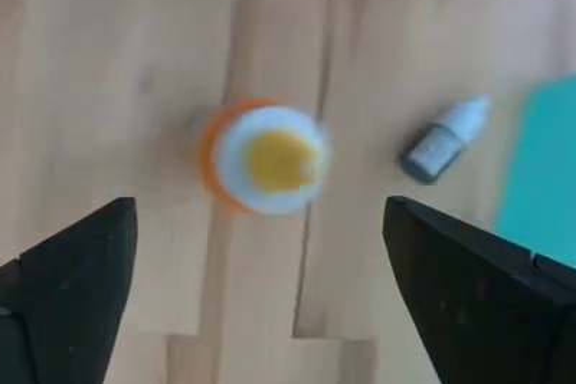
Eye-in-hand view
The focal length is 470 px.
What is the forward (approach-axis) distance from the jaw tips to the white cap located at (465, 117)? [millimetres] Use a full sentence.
The along-axis distance from the fingertips to the white cap located at (465, 117) works out to 108 millimetres.

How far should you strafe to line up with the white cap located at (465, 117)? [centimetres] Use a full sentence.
Taken left-right from the claw, the white cap located at (465, 117) is located 9.7 centimetres right.

